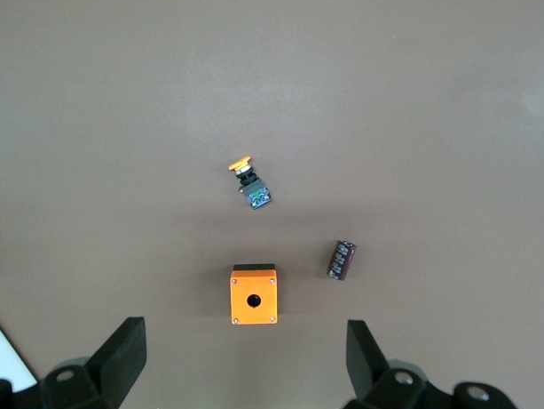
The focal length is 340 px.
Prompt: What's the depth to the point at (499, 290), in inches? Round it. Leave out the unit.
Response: 24

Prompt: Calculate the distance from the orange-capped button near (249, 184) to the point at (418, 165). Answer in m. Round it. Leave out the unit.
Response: 0.28

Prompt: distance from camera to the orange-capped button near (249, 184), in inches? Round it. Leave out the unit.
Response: 21

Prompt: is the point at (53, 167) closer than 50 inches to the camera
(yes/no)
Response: Yes.

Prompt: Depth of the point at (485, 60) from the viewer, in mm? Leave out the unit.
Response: 545

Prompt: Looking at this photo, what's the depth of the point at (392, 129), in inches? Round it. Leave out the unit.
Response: 22

